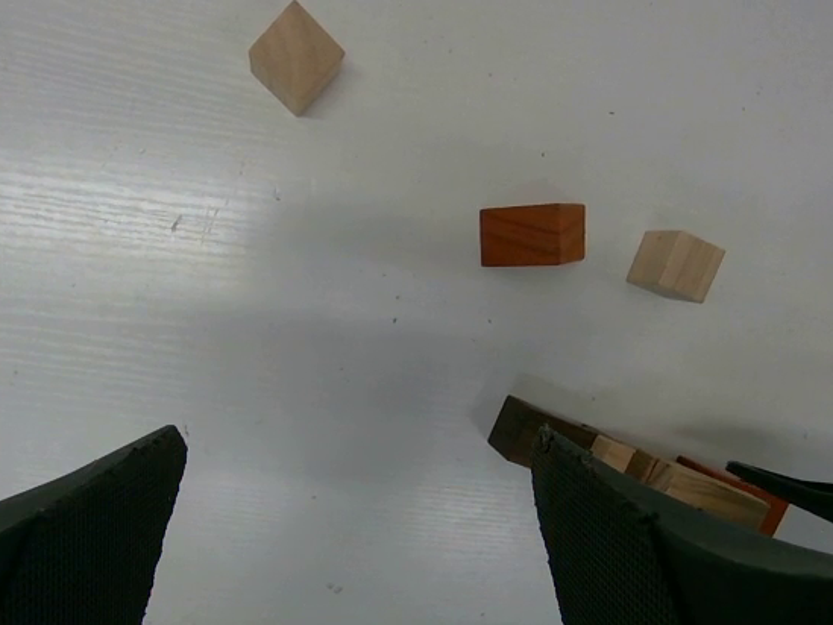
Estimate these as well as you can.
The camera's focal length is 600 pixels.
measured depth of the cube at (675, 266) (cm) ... 30.1
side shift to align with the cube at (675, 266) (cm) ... right: 15.6
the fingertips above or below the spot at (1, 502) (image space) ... above
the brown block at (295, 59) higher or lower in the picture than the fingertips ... higher
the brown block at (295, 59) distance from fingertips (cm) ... 18.2
